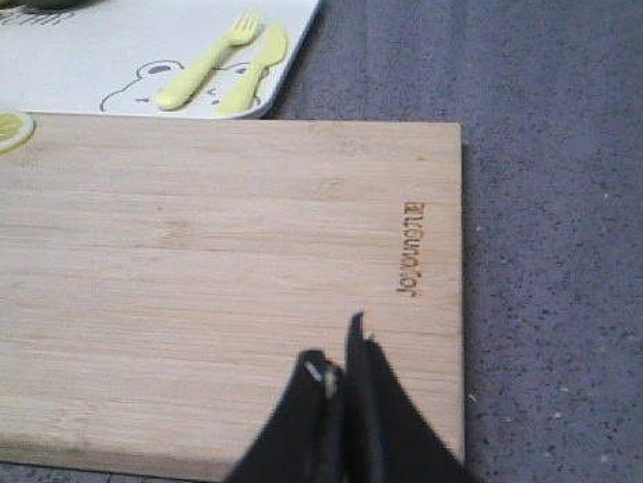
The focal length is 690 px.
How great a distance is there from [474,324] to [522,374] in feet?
0.106

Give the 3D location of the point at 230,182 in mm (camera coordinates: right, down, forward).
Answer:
(-50, -33, 380)

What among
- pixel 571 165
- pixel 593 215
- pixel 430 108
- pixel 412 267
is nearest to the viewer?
pixel 412 267

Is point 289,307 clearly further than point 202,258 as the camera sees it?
No

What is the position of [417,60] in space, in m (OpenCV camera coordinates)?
(0.075, -0.140, 0.528)

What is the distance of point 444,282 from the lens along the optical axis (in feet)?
1.002

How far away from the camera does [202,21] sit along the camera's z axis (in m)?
0.608

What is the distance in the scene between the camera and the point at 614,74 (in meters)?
0.488

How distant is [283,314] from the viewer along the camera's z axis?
0.975 feet

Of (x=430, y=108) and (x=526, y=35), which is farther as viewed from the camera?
(x=526, y=35)

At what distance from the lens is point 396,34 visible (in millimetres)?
570

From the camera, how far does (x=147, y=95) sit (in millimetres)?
500

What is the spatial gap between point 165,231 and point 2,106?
23.3cm

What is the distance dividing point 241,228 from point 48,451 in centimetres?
13.5

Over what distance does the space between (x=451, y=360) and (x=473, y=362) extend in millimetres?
24

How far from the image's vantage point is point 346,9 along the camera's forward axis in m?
0.622

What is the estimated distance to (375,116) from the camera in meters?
0.462

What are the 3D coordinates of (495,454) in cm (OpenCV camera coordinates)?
(6.4, 7.8, 25.7)

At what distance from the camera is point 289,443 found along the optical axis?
0.084m

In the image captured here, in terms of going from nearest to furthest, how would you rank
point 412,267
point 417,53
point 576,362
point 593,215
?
point 576,362
point 412,267
point 593,215
point 417,53

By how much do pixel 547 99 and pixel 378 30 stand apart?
6.98 inches

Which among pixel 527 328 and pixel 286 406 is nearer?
pixel 286 406

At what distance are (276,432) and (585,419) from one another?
21.3 centimetres
